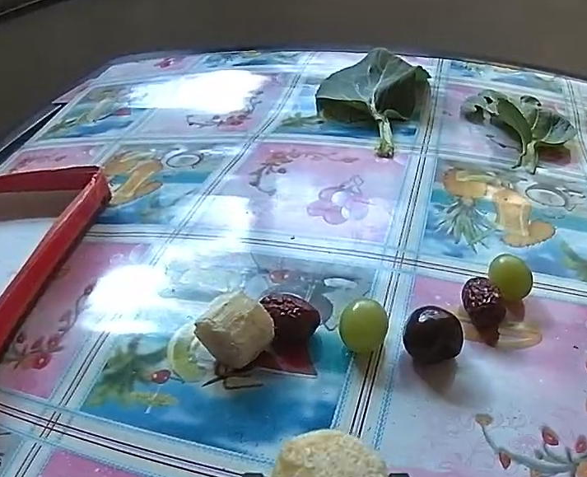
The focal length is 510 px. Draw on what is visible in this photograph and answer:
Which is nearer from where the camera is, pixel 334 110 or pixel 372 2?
pixel 334 110

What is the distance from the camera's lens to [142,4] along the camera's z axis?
1315 mm

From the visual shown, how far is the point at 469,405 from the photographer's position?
8.11 inches

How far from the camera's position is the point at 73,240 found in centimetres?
33.0

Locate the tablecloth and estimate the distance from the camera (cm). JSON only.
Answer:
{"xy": [534, 429], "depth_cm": 19.2}

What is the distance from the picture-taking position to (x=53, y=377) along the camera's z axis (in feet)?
0.794

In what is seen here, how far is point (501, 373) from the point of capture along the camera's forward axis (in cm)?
21.9

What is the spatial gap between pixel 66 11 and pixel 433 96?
1348 millimetres

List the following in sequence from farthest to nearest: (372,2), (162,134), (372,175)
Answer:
(372,2) > (162,134) > (372,175)

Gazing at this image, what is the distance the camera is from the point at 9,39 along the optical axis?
56.64 inches

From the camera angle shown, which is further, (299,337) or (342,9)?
(342,9)

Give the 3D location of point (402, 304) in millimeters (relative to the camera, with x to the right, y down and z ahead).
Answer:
(57, 34, 260)

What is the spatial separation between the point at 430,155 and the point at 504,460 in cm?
26.8

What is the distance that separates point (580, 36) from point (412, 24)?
42.9 cm

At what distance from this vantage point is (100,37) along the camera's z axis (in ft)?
4.582

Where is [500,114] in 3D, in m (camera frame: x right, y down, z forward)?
(0.179, -0.118, 0.417)

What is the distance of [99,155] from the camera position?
0.463 meters

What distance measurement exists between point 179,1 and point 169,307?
127.4cm
